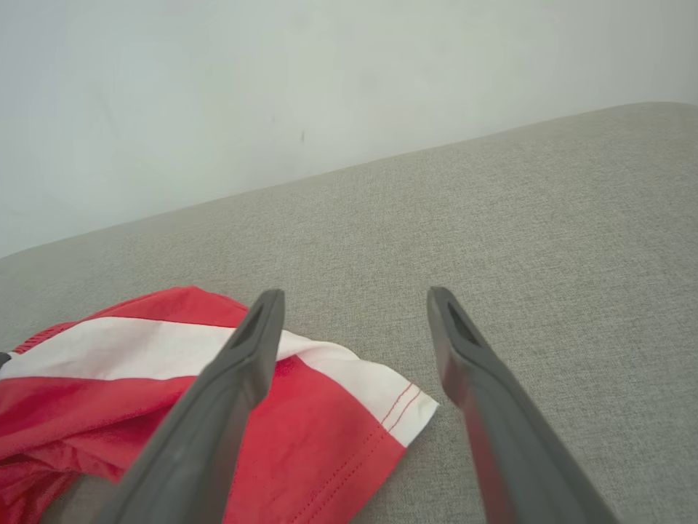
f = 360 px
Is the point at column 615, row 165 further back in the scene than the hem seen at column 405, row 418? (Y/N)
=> Y
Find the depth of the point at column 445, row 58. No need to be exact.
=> Roughly 19 inches from the viewpoint.
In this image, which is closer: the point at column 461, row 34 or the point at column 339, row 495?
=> The point at column 339, row 495 sits closer.
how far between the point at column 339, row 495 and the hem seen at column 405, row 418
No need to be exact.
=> Roughly 2 inches.
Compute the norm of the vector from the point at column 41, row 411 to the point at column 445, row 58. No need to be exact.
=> I get 22 inches.
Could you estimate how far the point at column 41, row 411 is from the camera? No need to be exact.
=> The point at column 41, row 411 sits about 8 inches away.
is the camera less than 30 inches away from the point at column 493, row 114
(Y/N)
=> Y
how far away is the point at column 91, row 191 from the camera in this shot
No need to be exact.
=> The camera is 26 inches from the point at column 91, row 191.
